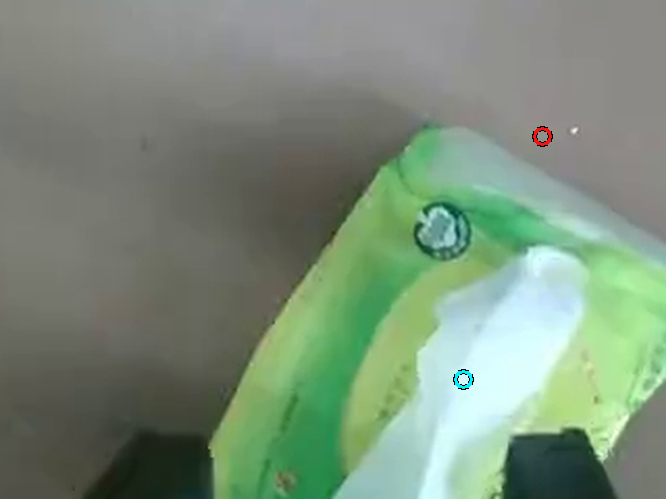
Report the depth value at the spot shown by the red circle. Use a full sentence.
By my estimate, the spot shown by the red circle is 26 centimeters from the camera.
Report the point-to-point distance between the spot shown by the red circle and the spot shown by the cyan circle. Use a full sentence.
A string stretched from the spot shown by the red circle to the spot shown by the cyan circle would measure 10 centimeters.
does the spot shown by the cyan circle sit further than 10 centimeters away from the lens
Yes
